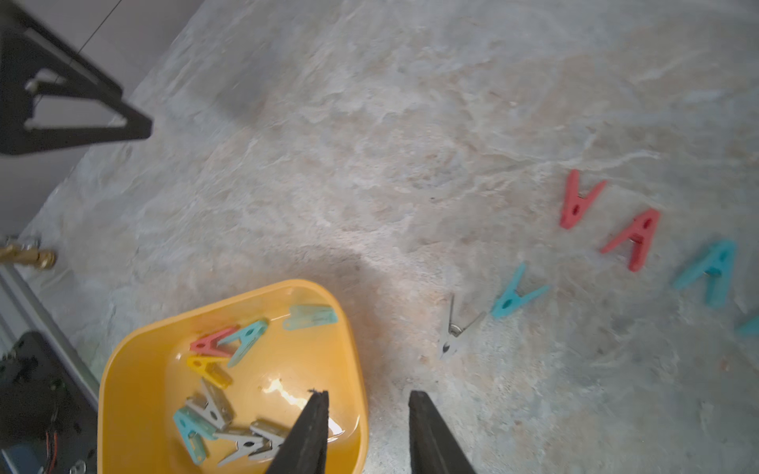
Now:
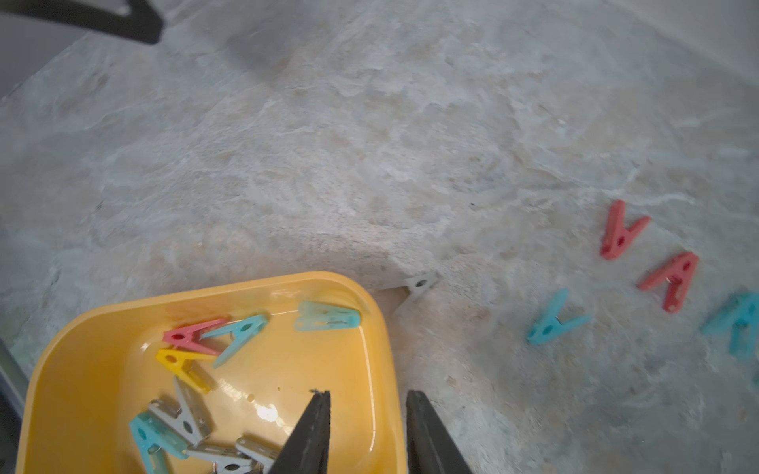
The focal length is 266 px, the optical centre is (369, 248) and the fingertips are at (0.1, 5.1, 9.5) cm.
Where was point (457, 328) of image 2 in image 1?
[426, 312]
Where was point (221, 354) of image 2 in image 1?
[233, 356]
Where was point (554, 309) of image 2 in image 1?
[513, 284]
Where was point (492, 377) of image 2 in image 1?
[461, 352]
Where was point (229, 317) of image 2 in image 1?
[237, 325]
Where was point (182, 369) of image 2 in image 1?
[206, 371]
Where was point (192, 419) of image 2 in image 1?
[216, 409]
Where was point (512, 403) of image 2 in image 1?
[481, 374]
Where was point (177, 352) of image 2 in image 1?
[201, 358]
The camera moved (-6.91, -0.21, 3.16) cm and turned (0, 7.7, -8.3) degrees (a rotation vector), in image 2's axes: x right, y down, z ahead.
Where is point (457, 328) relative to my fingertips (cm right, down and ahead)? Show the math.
In image 1: (426, 312)
Lens distortion: small
Without the rotation = (426, 312) rotated by (0, -7.7, 8.3) degrees = (380, 316)
Disparity in x = 380 − 457 = -77 px
Pixels from centre = 380 − 369 = 11 px
Depth = (focal length × move right − pixels from centre × move ahead) ÷ disparity = (266 × (-6.91) − 11 × 3.16) ÷ (-77) = (-1838.06 − 34.76) ÷ (-77) = -1872.82 ÷ (-77) = 24.3 cm
Right of the camera ≈ 8.0 cm
Down from the camera ≈ 6.8 cm
From the fingertips = (right, down, depth) − fingertips = (8.0, 6.8, 24.3) − (0.1, 5.1, 9.5) = (7.9, 1.7, 14.8) cm
Would closing now pinch that exact spot? no
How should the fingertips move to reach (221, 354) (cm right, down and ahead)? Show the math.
In image 1: (233, 356)
Lens distortion: small
Without the rotation = (233, 356) rotated by (0, -7.7, 8.3) degrees = (168, 340)
Disparity in x = 168 − 221 = -53 px
Pixels from centre = 168 − 369 = -201 px
Depth = (focal length × move right − pixels from centre × move ahead) ÷ disparity = (266 × (-6.91) − (-201) × 3.16) ÷ (-53) = (-1838.06 − (-635.16)) ÷ (-53) = -1202.9 ÷ (-53) = 22.7 cm
Right of the camera ≈ -12.6 cm
Down from the camera ≈ 8.4 cm
From the fingertips = (right, down, depth) − fingertips = (-12.6, 8.4, 22.7) − (0.1, 5.1, 9.5) = (-12.7, 3.3, 13.2) cm
Would closing now pinch that exact spot? no
